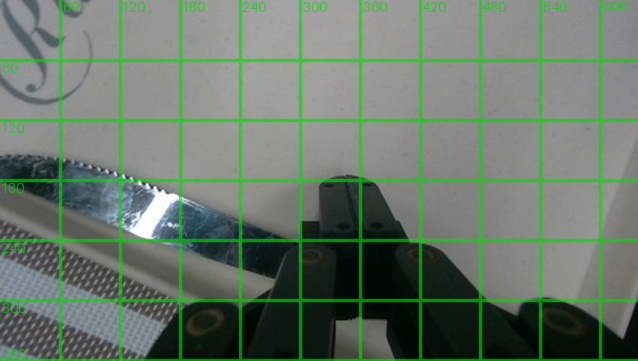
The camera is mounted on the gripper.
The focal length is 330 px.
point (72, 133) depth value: 9.9 cm
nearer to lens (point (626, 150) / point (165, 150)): point (165, 150)
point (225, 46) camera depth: 10.9 cm
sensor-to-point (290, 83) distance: 11.2 cm
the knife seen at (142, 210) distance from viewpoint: 10.2 cm
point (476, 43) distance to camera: 12.4 cm
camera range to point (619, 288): 12.0 cm
